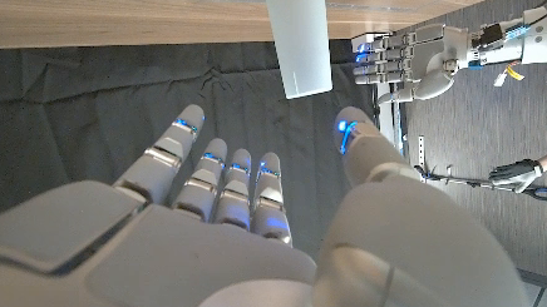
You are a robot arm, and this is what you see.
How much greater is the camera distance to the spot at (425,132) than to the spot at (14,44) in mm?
Around 1697 mm.

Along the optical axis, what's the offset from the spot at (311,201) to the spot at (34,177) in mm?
Around -486 mm.

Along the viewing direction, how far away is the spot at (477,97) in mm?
Around 1825 mm.

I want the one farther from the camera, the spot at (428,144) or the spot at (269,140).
The spot at (428,144).

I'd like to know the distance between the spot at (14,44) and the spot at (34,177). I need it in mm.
Around 272 mm.

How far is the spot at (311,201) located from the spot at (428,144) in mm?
Around 1571 mm.

